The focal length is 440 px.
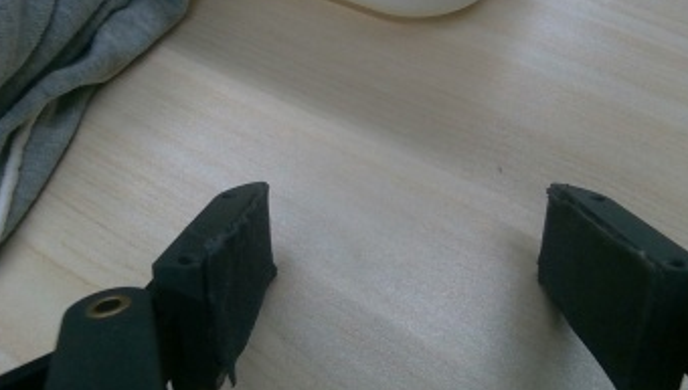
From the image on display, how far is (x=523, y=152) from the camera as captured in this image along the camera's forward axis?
12.1 cm

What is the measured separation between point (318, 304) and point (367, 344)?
15 millimetres

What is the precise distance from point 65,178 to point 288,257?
2.64 inches

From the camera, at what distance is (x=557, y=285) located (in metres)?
0.087

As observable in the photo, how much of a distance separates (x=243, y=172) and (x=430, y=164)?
5.1 cm

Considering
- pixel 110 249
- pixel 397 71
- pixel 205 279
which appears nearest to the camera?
pixel 205 279

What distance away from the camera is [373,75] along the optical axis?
0.447ft

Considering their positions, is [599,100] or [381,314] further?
[599,100]

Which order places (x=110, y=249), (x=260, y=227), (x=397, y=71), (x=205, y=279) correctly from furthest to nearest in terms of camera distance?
(x=397, y=71)
(x=110, y=249)
(x=260, y=227)
(x=205, y=279)

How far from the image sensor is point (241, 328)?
75mm

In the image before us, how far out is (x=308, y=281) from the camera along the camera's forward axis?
4.21 inches

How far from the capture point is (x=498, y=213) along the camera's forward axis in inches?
4.46

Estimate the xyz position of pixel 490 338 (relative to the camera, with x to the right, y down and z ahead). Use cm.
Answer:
(3.3, 3.3, 9.9)

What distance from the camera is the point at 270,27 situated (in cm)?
14.8

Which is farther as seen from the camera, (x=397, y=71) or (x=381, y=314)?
(x=397, y=71)

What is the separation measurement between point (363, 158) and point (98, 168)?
0.074 m

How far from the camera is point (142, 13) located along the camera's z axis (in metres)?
0.142

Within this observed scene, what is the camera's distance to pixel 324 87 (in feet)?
0.441

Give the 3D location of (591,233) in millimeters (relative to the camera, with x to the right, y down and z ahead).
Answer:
(43, 7, 74)

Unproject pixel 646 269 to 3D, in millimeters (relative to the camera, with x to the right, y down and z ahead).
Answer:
(44, 11, 62)

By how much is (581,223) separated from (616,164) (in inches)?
2.18

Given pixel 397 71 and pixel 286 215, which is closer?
pixel 286 215

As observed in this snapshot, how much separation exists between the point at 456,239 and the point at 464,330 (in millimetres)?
22
